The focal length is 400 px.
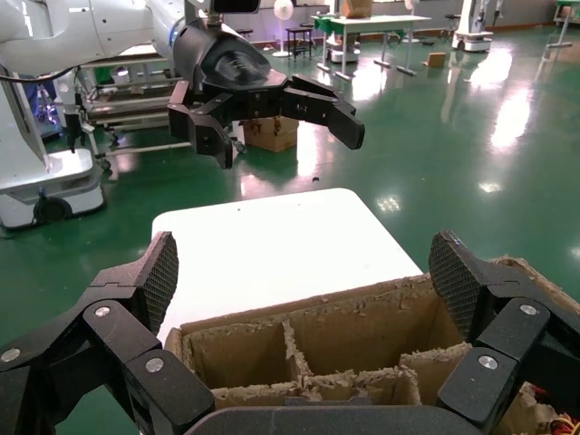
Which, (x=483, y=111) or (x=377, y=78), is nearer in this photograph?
(x=483, y=111)

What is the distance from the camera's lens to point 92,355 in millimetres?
94

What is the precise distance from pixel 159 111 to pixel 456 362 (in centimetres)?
312.2

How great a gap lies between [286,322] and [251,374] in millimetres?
83

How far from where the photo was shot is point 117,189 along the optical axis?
2682 mm

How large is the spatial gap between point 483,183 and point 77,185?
2553 mm

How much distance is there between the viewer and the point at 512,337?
8.9 cm

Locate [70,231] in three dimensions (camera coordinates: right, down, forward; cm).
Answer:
(-128.8, 8.2, 226.0)

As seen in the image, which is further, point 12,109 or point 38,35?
point 12,109

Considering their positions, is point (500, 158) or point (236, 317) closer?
point (236, 317)

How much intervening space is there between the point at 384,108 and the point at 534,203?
184.4cm

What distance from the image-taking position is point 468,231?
2.168m

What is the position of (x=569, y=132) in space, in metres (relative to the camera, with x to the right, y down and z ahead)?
(2.250, -0.683, 3.245)

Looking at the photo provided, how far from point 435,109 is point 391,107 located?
40.0 cm

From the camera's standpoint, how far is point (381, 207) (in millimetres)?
2381

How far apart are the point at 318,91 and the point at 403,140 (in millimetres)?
3025

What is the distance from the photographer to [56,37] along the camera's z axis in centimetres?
49.3

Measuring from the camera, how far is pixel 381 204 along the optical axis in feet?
7.896

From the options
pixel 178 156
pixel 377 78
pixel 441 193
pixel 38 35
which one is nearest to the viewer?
pixel 38 35

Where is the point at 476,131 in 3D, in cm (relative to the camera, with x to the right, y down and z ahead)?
(153.5, -70.7, 331.3)

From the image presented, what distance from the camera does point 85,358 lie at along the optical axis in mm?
93

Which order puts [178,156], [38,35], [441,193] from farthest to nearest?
[178,156], [441,193], [38,35]

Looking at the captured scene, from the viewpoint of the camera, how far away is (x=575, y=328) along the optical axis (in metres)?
0.096
